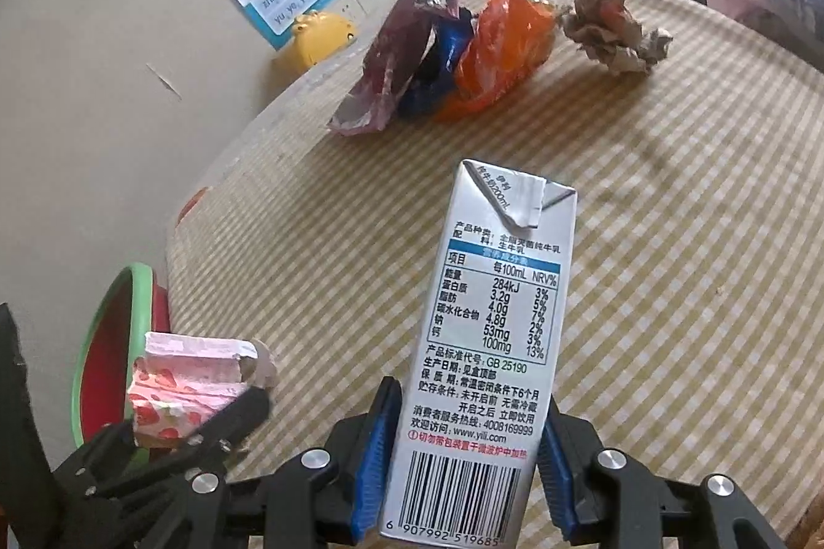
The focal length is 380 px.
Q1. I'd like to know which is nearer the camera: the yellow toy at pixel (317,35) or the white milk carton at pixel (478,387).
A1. the white milk carton

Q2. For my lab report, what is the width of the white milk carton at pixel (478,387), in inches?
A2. 1.5 in

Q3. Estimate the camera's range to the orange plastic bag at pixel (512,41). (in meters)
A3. 0.176 m

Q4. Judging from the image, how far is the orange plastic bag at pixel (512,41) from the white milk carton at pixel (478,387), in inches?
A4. 7.3 in

